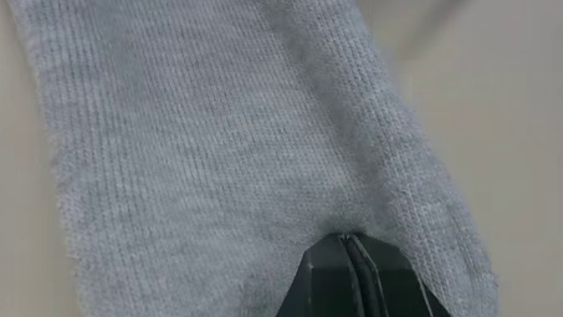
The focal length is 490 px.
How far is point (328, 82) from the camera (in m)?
0.10
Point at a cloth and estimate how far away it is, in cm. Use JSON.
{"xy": [228, 123], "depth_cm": 9.9}
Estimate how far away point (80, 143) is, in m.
0.08
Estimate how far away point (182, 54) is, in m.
0.10
